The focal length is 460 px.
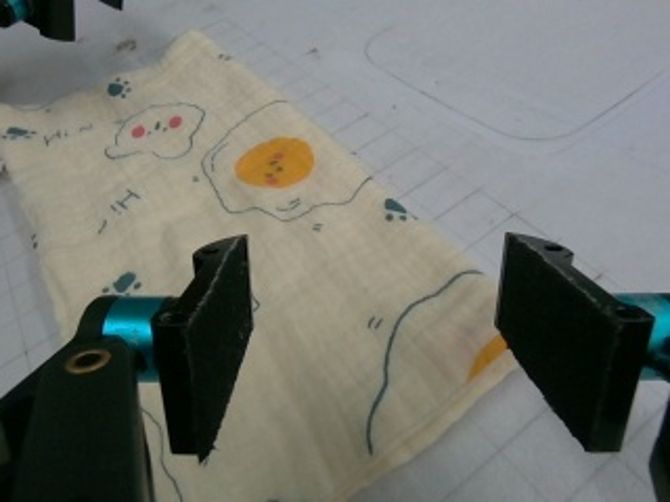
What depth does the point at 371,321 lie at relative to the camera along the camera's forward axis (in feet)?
0.536

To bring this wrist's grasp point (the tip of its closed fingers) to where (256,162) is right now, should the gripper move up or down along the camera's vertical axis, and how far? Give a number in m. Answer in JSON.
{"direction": "up", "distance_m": 0.050}

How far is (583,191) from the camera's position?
0.606 ft

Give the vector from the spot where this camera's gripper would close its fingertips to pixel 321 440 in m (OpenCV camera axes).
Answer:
(-0.011, 0.052, 0.028)

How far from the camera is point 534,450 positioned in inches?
5.11

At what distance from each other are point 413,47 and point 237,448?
0.238m

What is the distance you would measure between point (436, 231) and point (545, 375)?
0.105 metres

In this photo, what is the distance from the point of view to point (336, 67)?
0.271 meters

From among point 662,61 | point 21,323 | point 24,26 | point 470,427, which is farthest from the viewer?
point 24,26

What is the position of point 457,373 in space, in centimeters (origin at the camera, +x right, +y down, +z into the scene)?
(3.9, 3.9, 14.7)

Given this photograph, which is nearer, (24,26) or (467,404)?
(467,404)

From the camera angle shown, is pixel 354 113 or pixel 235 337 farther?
pixel 354 113

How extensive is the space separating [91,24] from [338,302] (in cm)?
36.1

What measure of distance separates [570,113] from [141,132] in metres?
0.228

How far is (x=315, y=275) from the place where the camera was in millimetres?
180

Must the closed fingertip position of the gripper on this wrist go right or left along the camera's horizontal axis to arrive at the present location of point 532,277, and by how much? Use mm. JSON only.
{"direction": "right", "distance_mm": 32}

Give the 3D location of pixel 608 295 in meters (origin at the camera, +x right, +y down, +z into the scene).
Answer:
(0.045, 0.007, 0.075)

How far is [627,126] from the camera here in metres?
0.203

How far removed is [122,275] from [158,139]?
96mm

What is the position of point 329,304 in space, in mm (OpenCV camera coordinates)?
(-2, 20, 171)

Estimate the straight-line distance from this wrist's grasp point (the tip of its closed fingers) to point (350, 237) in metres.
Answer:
0.074

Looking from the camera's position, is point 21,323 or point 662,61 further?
point 662,61

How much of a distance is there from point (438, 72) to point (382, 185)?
9.9cm

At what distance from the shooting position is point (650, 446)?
126mm

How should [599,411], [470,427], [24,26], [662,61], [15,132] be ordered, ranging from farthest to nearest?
[24,26]
[15,132]
[662,61]
[470,427]
[599,411]

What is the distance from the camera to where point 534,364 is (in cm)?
8.9

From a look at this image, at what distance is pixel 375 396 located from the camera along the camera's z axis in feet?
0.481
